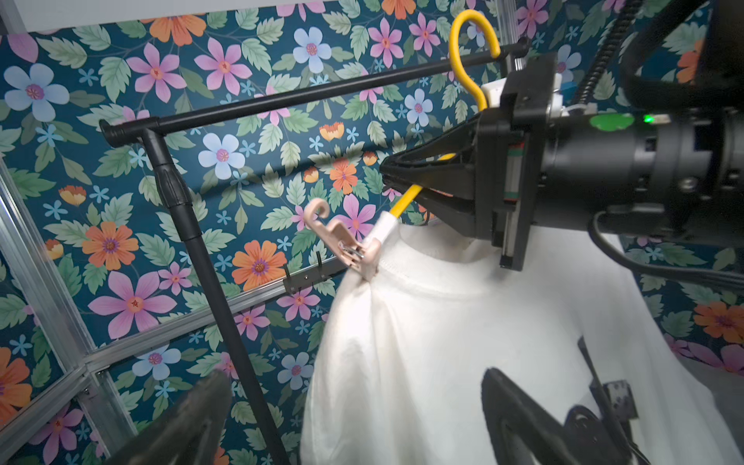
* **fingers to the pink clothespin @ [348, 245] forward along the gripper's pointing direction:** 77 millimeters
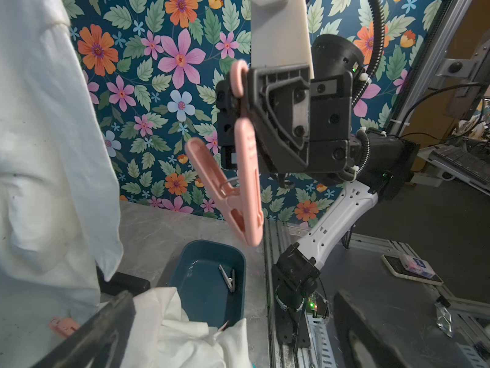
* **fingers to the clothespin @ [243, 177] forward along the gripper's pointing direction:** 17 millimeters
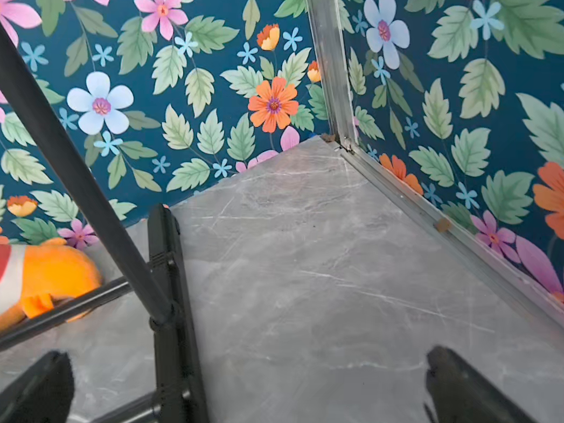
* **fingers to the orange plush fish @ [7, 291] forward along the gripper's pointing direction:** 257 millimeters
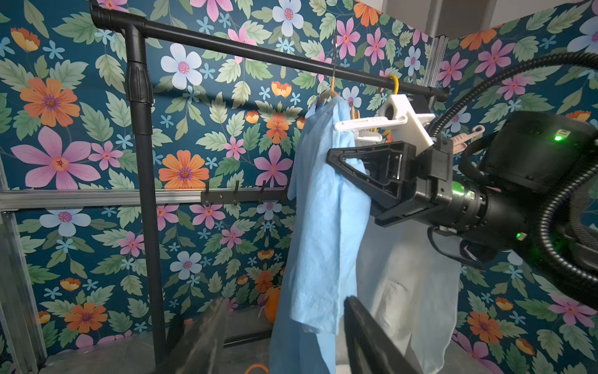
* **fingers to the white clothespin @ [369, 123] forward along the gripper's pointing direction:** 183 millimeters
